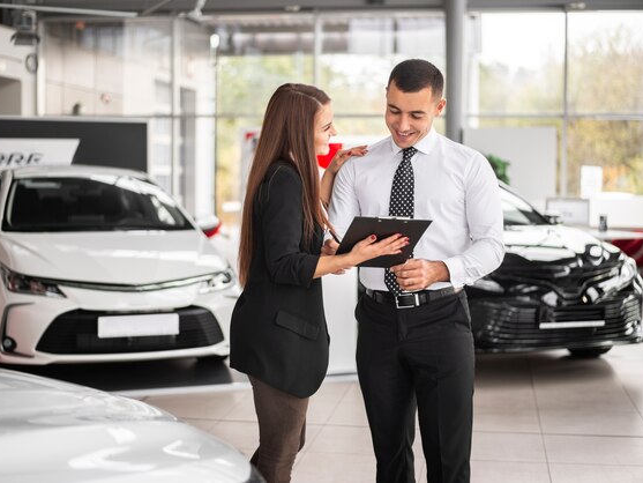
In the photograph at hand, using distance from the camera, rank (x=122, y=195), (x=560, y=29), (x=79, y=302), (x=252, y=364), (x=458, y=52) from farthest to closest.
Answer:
(x=560, y=29), (x=458, y=52), (x=122, y=195), (x=79, y=302), (x=252, y=364)

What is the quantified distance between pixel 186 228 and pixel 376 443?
13.0ft

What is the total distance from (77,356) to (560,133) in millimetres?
11188

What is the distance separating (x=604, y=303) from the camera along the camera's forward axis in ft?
20.5

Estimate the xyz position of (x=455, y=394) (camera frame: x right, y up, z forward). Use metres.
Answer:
(0.38, -0.44, 2.90)

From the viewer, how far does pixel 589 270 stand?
6.27 meters

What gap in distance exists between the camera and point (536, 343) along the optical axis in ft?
20.2

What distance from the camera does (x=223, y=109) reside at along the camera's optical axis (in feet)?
53.4

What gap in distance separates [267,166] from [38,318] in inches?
132

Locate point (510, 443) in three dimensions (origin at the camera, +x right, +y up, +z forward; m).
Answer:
(0.92, -0.98, 4.93)

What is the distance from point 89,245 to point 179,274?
603 mm

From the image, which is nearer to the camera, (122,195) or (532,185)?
(122,195)

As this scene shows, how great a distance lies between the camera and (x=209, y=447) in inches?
75.5

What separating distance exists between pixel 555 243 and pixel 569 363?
981 millimetres

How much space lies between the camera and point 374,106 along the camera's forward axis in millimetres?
15980

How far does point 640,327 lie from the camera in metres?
6.45

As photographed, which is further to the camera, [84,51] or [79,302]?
[84,51]

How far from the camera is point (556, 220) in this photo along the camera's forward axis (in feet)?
23.3

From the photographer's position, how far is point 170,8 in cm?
1584

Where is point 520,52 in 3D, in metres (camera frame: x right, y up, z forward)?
(3.01, 2.86, 15.41)

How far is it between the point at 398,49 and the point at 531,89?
7.00 ft

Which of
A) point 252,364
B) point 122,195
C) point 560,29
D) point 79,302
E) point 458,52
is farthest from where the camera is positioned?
point 560,29
